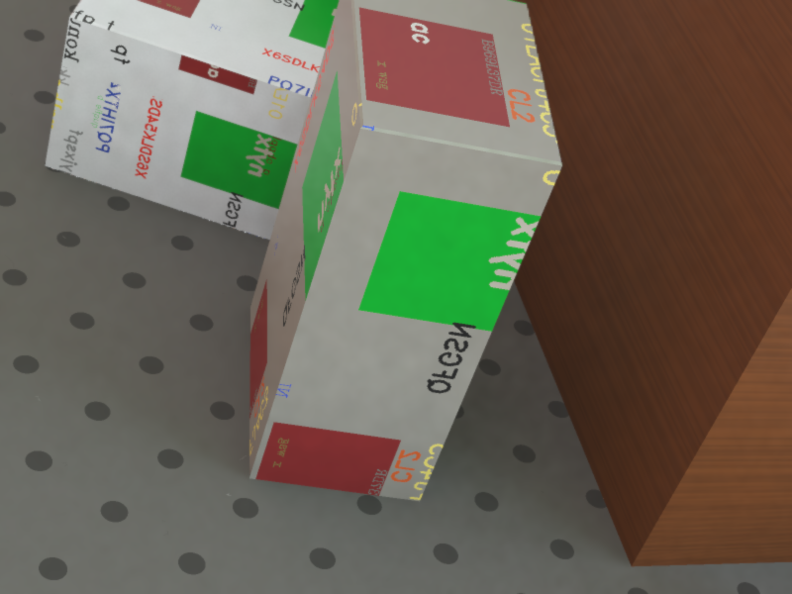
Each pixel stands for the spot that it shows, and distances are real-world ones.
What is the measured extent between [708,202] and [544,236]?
0.442 ft

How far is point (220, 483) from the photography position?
607 mm

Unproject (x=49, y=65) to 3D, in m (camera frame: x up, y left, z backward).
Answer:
(0.108, 0.161, -0.767)

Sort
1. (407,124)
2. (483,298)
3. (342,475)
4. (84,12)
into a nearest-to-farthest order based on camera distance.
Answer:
(407,124) → (483,298) → (342,475) → (84,12)

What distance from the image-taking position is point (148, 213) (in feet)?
2.324

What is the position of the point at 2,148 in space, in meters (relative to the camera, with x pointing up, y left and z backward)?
(0.065, 0.171, -0.714)

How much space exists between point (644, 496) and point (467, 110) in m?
0.181

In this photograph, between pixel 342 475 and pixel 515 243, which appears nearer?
pixel 515 243

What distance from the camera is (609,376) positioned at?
25.74 inches

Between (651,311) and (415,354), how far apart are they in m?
0.104

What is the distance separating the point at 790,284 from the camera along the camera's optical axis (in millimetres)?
539

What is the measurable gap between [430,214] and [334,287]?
0.044m

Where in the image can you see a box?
(189, 101)

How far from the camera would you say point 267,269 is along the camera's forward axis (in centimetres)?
65.0

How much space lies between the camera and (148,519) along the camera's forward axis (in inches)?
23.07

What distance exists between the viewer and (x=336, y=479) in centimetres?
61.5

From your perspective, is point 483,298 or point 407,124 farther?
point 483,298

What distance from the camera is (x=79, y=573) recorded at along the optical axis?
56.1cm
